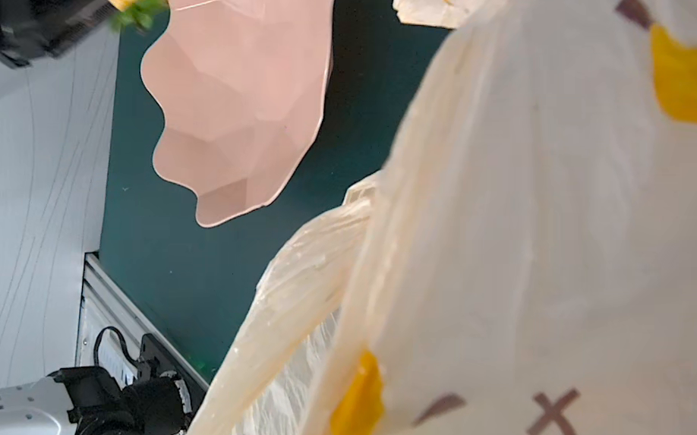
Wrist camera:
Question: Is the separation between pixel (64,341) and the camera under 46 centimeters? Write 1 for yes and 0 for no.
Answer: 0

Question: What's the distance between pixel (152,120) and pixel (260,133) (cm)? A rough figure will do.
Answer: 25 centimeters

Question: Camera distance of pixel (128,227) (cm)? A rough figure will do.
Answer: 65 centimeters

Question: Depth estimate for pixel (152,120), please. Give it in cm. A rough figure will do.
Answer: 61 centimeters

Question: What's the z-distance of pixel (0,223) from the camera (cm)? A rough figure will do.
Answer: 66 centimeters

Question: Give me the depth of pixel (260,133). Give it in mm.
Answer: 437 millimeters

